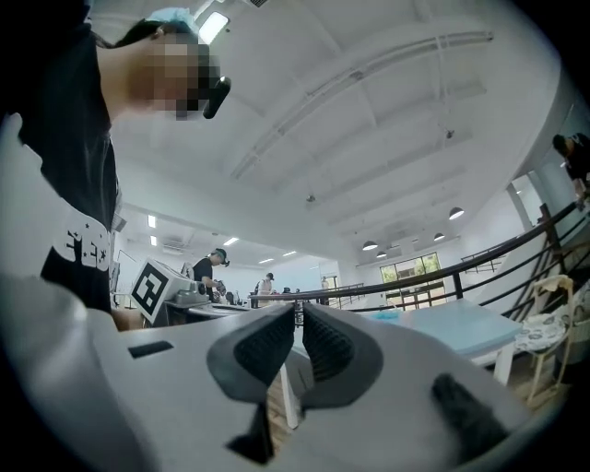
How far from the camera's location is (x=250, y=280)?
6627 mm

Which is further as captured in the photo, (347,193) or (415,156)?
(347,193)

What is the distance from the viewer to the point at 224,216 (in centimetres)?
265.6

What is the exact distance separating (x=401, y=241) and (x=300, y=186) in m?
5.78

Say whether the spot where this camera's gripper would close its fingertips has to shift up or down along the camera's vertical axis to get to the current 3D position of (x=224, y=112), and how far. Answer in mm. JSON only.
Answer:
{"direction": "up", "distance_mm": 2080}

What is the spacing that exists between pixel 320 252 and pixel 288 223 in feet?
5.75

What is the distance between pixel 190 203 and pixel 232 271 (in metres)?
4.82

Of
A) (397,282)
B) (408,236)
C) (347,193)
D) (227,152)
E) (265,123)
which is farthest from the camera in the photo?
(408,236)

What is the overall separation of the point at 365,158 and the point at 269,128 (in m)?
2.45

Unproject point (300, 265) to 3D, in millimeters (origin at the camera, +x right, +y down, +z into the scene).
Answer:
(296, 1422, 6386)

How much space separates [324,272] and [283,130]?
5497 millimetres

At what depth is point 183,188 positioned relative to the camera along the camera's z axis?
2.12 metres

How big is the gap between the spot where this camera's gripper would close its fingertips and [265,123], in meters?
2.74

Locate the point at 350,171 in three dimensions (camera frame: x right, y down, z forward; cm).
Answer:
(153.8, -174.2, 348.6)

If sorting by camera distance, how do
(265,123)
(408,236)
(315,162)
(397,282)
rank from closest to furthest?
(397,282) → (265,123) → (315,162) → (408,236)

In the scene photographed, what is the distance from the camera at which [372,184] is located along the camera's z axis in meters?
3.96

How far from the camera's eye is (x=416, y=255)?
541.0cm

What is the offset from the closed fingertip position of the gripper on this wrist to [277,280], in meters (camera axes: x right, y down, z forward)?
(-0.797, 2.136, 6.419)

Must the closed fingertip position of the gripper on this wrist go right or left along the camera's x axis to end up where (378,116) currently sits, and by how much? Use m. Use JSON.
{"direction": "right", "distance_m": 1.641}

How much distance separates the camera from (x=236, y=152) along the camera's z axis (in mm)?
2450

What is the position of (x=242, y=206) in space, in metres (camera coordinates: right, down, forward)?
(-1.178, -0.670, 3.040)

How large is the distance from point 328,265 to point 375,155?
460.7 centimetres

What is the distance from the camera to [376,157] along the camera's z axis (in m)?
3.01

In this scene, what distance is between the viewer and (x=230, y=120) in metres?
1.86

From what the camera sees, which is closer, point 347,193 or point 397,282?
point 397,282

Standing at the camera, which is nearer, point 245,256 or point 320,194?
point 320,194

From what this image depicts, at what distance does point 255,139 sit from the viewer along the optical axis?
2.23 m
